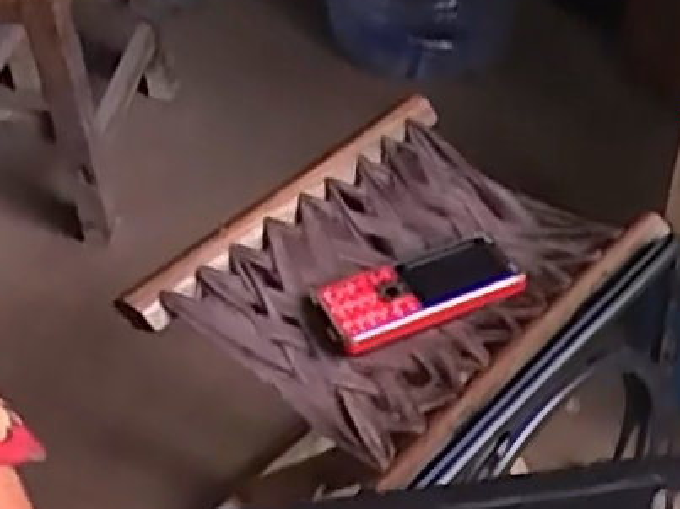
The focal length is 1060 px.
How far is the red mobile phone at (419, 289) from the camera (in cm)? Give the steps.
Opposite edges: (328, 326), (508, 257)
True span across the line of sight ≈ 12.3 cm
Span in pixels = √((508 − 328)² + (326 − 257)²) = 193 px
Distance = focal length × true span ÷ span in pixels = 1060 × 12.3 ÷ 193 = 67.6 cm
